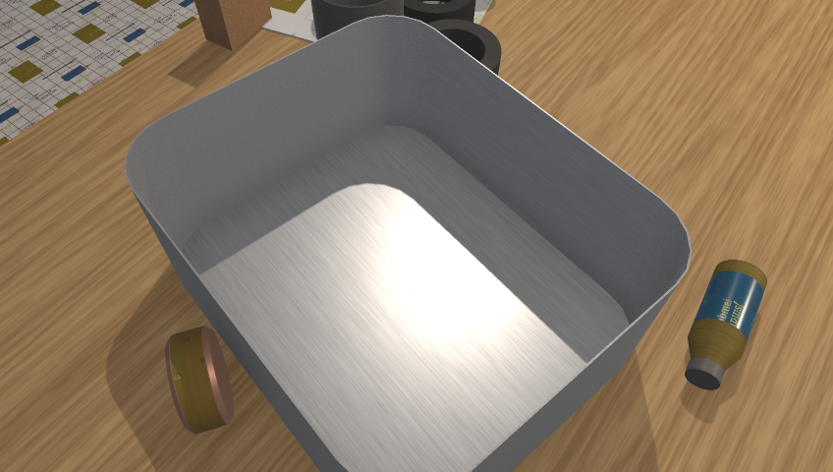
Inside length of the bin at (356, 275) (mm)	391
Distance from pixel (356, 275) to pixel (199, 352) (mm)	187
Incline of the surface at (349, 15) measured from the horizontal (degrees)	90
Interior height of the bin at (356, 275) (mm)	154
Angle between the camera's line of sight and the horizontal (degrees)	55
